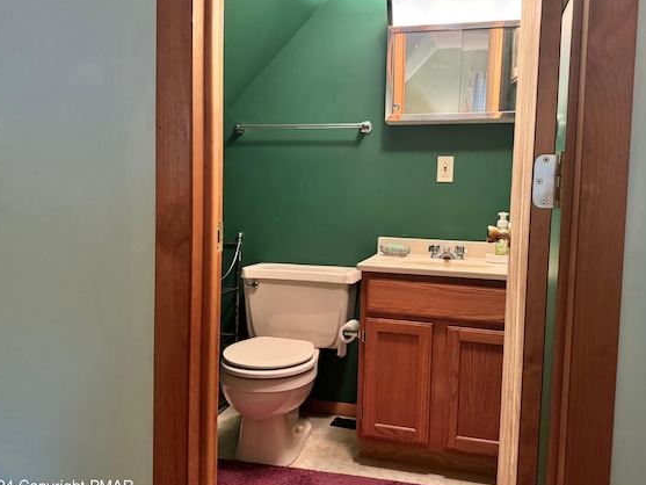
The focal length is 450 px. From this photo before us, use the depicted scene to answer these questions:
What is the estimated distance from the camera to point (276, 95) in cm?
242

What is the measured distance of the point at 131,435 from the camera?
844 mm

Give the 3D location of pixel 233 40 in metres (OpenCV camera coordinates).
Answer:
(-0.40, -0.91, 2.04)

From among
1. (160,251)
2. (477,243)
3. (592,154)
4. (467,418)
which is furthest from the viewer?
(477,243)

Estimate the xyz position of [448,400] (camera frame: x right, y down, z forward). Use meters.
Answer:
(0.50, 0.63, 1.81)

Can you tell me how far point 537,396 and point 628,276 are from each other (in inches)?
9.7

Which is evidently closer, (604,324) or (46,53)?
(604,324)

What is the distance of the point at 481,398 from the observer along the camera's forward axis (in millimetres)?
1765

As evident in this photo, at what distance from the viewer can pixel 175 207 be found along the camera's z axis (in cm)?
79

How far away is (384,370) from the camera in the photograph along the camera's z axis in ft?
6.17

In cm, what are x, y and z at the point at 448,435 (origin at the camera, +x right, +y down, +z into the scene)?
(50, 77, 182)

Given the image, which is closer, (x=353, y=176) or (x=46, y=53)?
(x=46, y=53)

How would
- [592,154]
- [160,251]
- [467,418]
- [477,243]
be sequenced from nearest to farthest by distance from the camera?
[592,154] → [160,251] → [467,418] → [477,243]

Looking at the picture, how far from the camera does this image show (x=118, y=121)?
0.80 meters

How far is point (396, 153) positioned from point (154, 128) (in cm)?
163

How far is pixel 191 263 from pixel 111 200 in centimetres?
19

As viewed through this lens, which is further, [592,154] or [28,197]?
[28,197]

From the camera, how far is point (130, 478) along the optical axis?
0.85 meters

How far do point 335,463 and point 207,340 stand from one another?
4.50 feet

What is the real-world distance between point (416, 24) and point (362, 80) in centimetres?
36

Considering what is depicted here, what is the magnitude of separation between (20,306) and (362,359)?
132cm

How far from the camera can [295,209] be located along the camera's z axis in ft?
8.00

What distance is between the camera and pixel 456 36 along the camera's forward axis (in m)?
2.04
